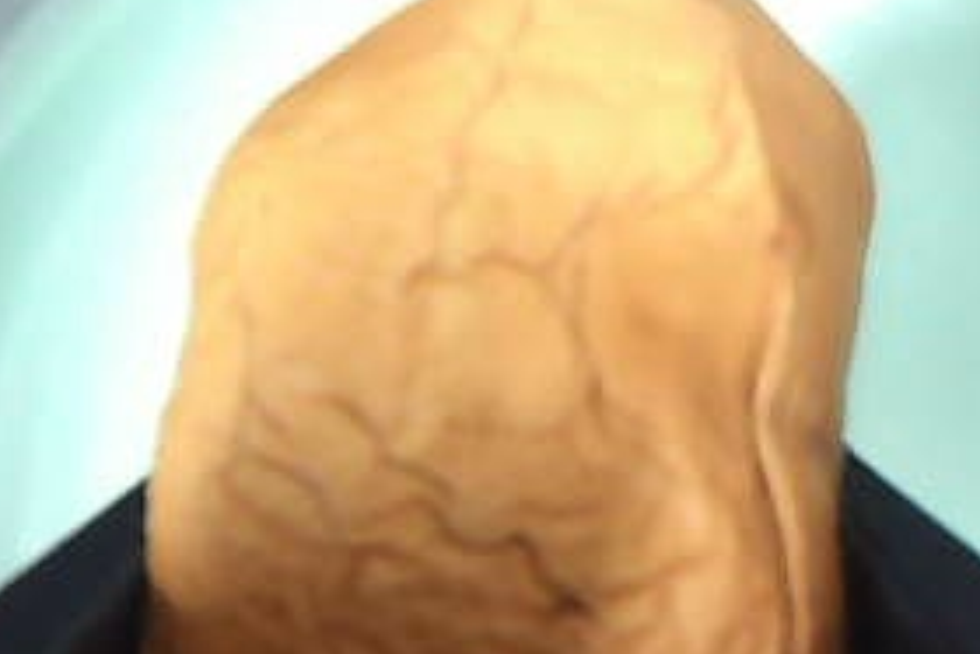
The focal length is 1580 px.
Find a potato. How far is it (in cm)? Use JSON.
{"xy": [498, 641], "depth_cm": 8.9}
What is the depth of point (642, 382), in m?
0.094
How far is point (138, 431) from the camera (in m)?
0.224
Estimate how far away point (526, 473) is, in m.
0.092
